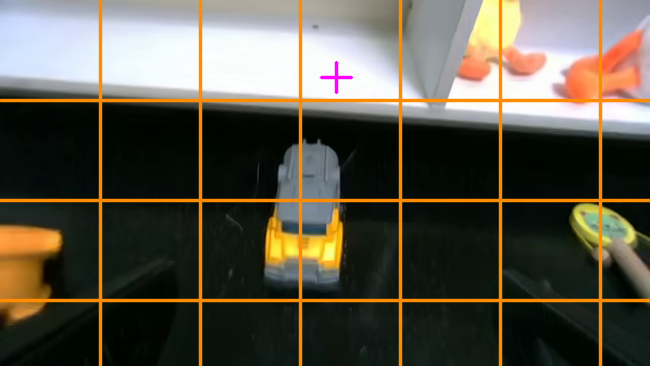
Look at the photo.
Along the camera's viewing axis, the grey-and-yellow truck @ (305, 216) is 23 cm out.
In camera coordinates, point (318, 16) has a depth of 42 cm.
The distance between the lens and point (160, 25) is 37 cm.
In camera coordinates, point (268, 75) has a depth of 31 cm.
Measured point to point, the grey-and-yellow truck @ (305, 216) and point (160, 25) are 30 cm apart.
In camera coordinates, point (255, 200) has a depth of 32 cm.
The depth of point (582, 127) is 28 cm.
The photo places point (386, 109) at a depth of 28 cm.
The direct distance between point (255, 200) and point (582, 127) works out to 30 cm.
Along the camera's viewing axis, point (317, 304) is 25 cm out.
